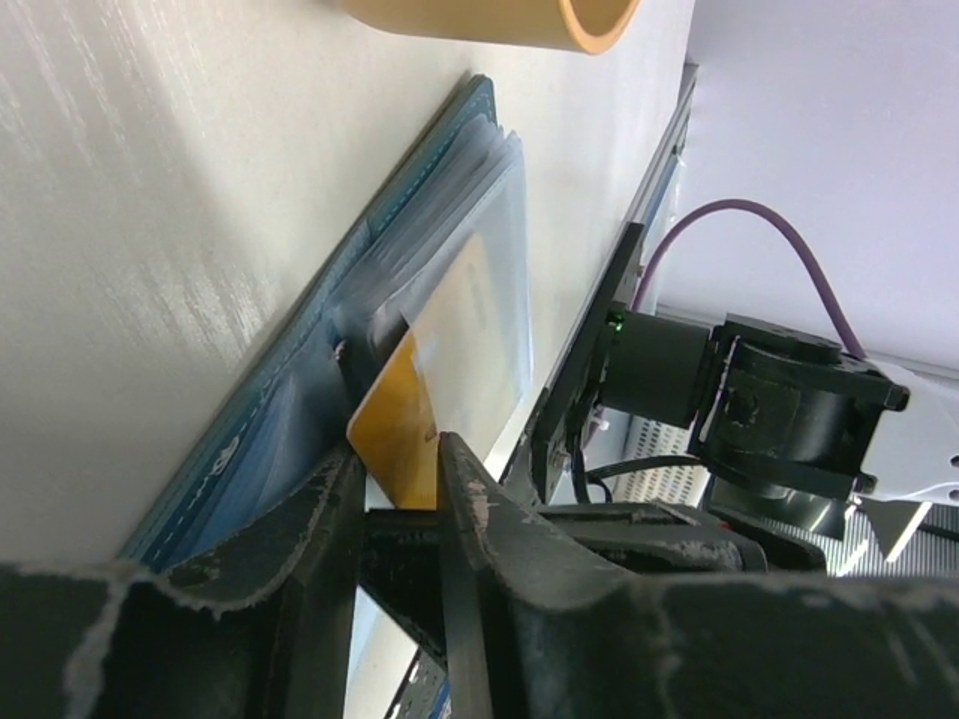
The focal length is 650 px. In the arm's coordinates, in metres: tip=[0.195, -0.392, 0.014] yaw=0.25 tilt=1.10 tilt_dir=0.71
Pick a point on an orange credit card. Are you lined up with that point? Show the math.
Orange credit card: pixel (399, 423)
Where the gripper would land if lowered vertically: (394, 442)
Offset right in the image ≈ -0.002 m
Offset up in the image ≈ 0.008 m
Image right, in the arm's axes = (cos(yaw), sin(yaw)) = (cos(0.25), sin(0.25)) = (0.969, 0.247)
Image up, in the arm's axes = (-sin(yaw), cos(yaw)) = (-0.247, 0.969)
Move = offset right · image right + offset up · image up = -0.002 · (0.969, 0.247) + 0.008 · (-0.247, 0.969) = (-0.004, 0.007) m
Target = tip + move = (0.195, -0.392) + (-0.004, 0.007) = (0.191, -0.385) m
Distance to move = √((-0.004)² + 0.007²) = 0.008 m
Lined up (within 0.02 m)? 0.008 < 0.02, so yes
